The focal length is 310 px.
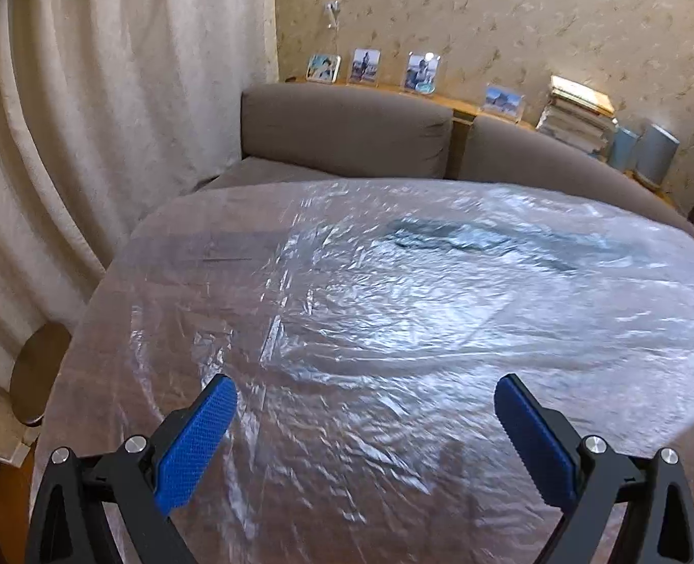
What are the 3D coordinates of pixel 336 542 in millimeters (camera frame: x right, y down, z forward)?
(-5, 93, 84)

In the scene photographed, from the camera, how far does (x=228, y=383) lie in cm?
10.3

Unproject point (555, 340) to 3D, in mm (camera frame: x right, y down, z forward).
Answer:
(111, 30, 139)

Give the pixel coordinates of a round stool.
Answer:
[35,369]

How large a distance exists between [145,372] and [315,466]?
0.097 m

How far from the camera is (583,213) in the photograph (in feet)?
0.731

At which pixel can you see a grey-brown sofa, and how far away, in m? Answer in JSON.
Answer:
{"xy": [346, 128], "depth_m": 1.020}

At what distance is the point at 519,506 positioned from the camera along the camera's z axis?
0.087 meters

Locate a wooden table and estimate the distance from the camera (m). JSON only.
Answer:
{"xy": [316, 546], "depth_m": 0.083}

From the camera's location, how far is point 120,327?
0.484 feet

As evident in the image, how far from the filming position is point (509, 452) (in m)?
0.104

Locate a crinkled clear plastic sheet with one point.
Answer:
(392, 308)

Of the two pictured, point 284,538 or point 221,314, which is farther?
point 221,314

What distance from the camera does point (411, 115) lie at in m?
0.896

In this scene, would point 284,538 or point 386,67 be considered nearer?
point 284,538

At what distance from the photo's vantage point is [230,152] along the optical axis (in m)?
1.246

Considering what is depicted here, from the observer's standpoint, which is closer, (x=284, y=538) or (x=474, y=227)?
(x=284, y=538)

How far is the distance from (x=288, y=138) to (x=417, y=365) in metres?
1.226

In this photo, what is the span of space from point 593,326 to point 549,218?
108 millimetres

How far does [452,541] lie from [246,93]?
1.496 m

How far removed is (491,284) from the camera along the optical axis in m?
0.166
